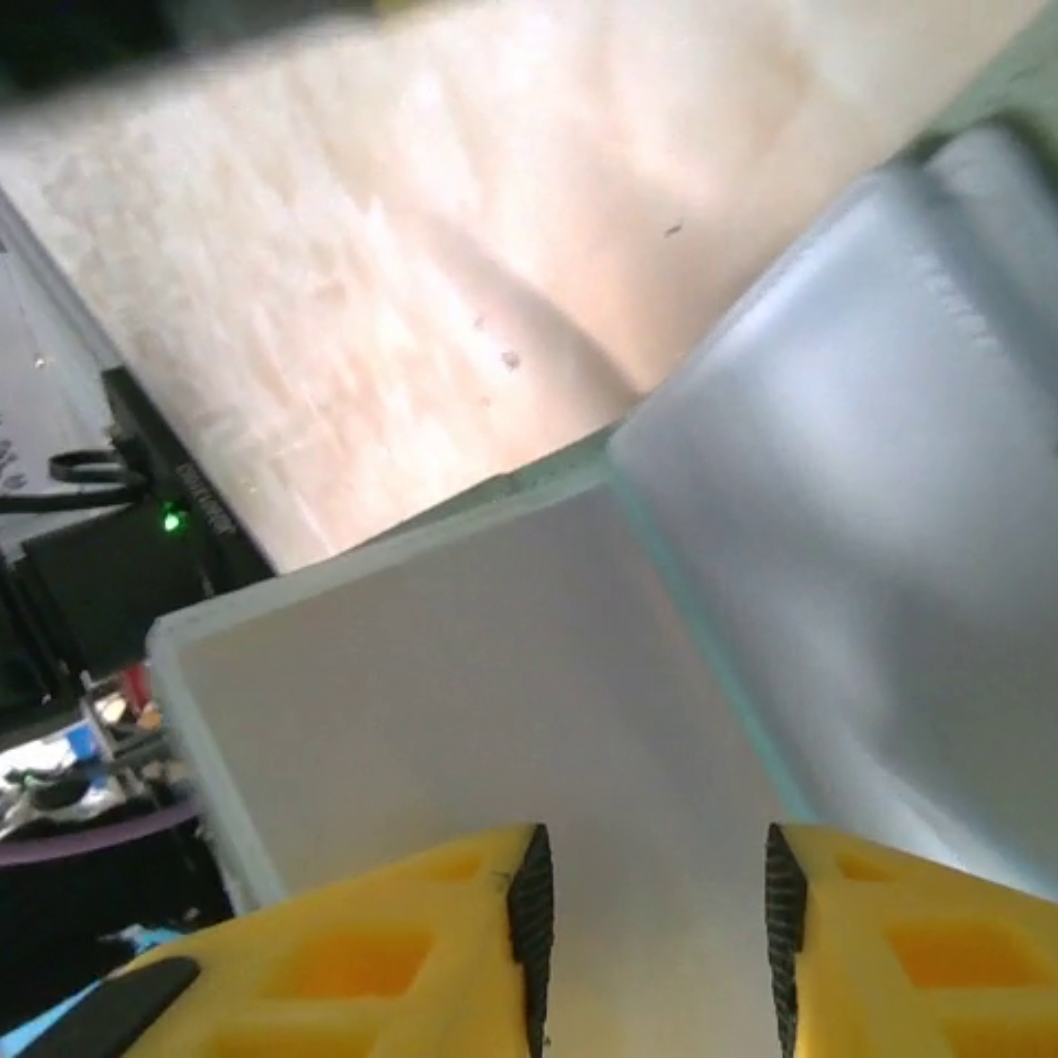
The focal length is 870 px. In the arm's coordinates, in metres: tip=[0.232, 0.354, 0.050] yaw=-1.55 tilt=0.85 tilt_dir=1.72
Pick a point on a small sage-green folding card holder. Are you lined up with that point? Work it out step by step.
Small sage-green folding card holder: at (986, 508)
Where the gripper would land if it went straight down: (875, 703)
Offset right in the picture ≈ 0.010 m
Offset up in the picture ≈ 0.033 m
Picture right, in the arm's axes = (cos(yaw), sin(yaw)) = (cos(-1.55), sin(-1.55)) = (0.021, -1.000)
Picture up, in the arm's axes = (-sin(yaw), cos(yaw)) = (1.000, 0.021)
Move = offset right × picture right + offset up × picture up = 0.010 × (0.021, -1.000) + 0.033 × (1.000, 0.021) = (0.033, -0.009) m
New position = tip + move = (0.232, 0.354) + (0.033, -0.009) = (0.265, 0.345) m
Length of the move = √(0.033² + (-0.009)²) = 0.034 m
Lined up (within 0.02 m)? 0.034 ≥ 0.02, so no
